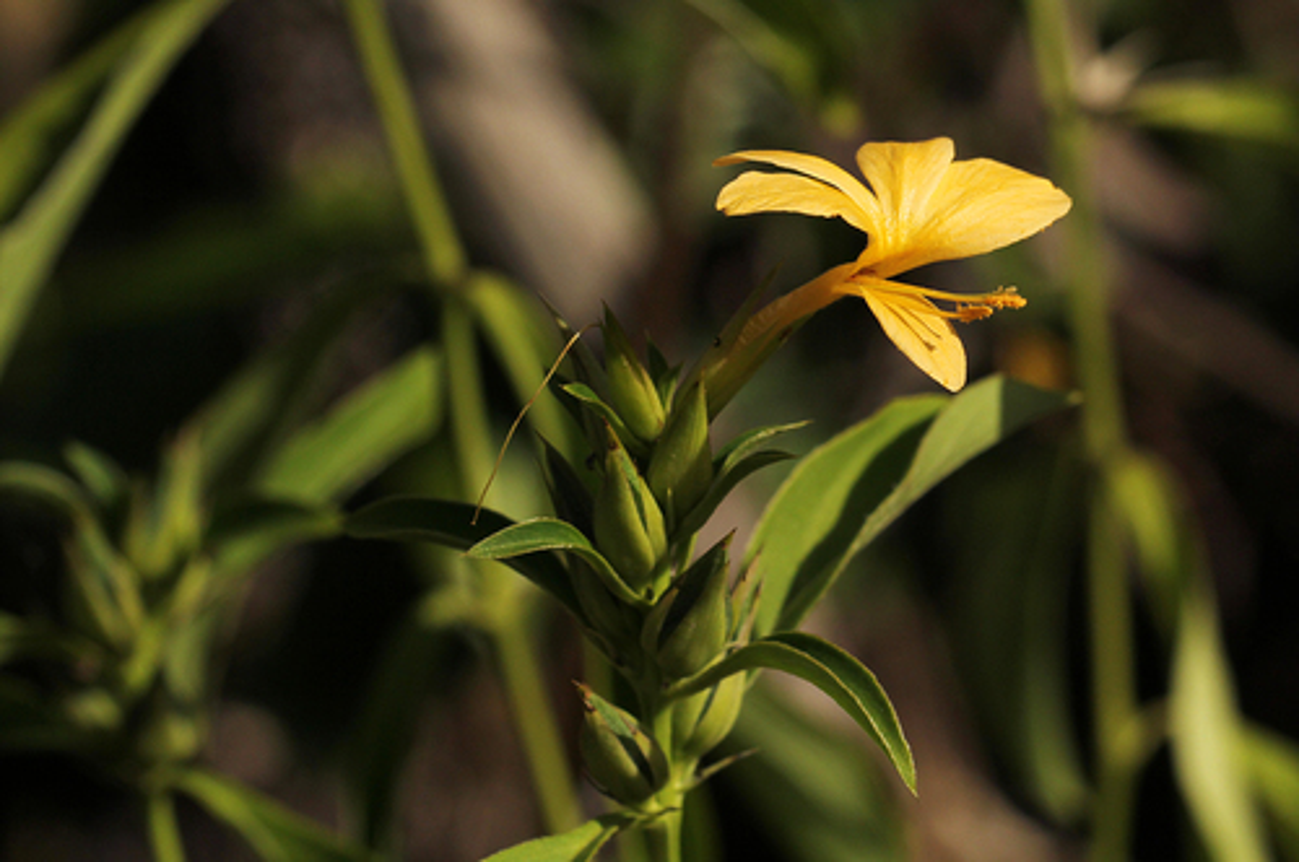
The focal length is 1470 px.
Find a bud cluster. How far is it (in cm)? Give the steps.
Pixel: (650, 556)
Opposite edges: (609, 312), (661, 785)
Size in pixels = √((661 - 609)² + (785 - 312)²) = 476 px
Actual size ≈ 4.7 cm
Depth = focal length · actual size / size in pixels = 1470 · 4.7 / 476 = 14.5 cm
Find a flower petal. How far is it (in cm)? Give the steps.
Pixel: (978, 214)
Opposite edges: (876, 268), (1053, 185)
Size in pixels = √((1053 - 876)² + (268 - 185)²) = 195 px
Actual size ≈ 1.9 cm
Depth = focal length · actual size / size in pixels = 1470 · 1.9 / 195 = 14.3 cm
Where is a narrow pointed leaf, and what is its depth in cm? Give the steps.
Pixel: (876, 484)
Opposite edges: (759, 575), (1011, 380)
Size in pixels = √((1011 - 759)² + (575 - 380)²) = 319 px
Actual size ≈ 3.7 cm
Depth = focal length · actual size / size in pixels = 1470 · 3.7 / 319 = 17.1 cm
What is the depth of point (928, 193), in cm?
14.6
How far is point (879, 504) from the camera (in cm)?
16.8
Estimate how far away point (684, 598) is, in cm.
14.4
